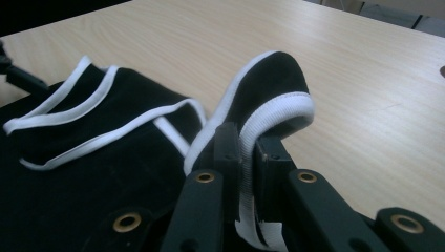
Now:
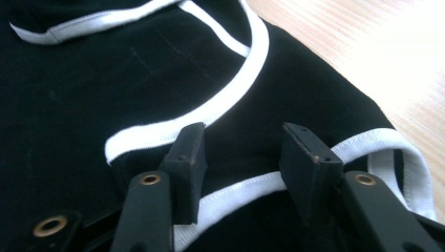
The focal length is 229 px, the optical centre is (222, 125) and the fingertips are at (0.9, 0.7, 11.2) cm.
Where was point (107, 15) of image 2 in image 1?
[94, 140]
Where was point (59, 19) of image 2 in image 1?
[56, 151]
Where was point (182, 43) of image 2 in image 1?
[151, 160]
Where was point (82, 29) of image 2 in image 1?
[73, 155]
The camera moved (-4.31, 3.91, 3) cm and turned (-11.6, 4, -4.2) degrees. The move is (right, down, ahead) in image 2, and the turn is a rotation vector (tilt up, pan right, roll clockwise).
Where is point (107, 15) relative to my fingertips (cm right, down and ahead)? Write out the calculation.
Match in image 1: (94, 140)
Lens distortion: small
Without the rotation = (94, 140) rotated by (11.6, -4, 4.2) degrees = (71, 82)
Parallax in y = 82 - 15 = 67 px
Pixels from centre = 82 - 125 = -43 px
Depth = (focal length · move down - pixels from centre · move ahead) / parallax = (229 · 3.91 - (-43) · 3) / 67 = (895.39 - (-129)) / 67 = 1024.39 / 67 = 15.3 cm
Right of the camera = (x - centre x) · depth / focal length = (107 - 222) · 15.3 / 229 = -7.7 cm
Down from the camera = (y - centre y) · depth / focal length = (15 - 125) · 15.3 / 229 = -7.3 cm
Offset = (right, down, depth) - fingertips = (-7.7, -7.3, 15.3) - (0.9, 0.7, 11.2) = (-8.6, -8.0, 4.1) cm
Is that point where the fingertips would close? no
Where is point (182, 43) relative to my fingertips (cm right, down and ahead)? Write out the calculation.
Match in image 1: (151, 160)
Lens distortion: small
Without the rotation = (151, 160) rotated by (11.6, -4, 4.2) degrees = (133, 108)
Parallax in y = 108 - 43 = 65 px
Pixels from centre = 108 - 125 = -17 px
Depth = (focal length · move down - pixels from centre · move ahead) / parallax = (229 · 3.91 - (-17) · 3) / 65 = (895.39 - (-51)) / 65 = 946.39 / 65 = 14.6 cm
Right of the camera = (x - centre x) · depth / focal length = (182 - 222) · 14.6 / 229 = -2.6 cm
Down from the camera = (y - centre y) · depth / focal length = (43 - 125) · 14.6 / 229 = -5.2 cm
Offset = (right, down, depth) - fingertips = (-2.6, -5.2, 14.6) - (0.9, 0.7, 11.2) = (-3.5, -5.9, 3.4) cm
Is that point where the fingertips would close? no
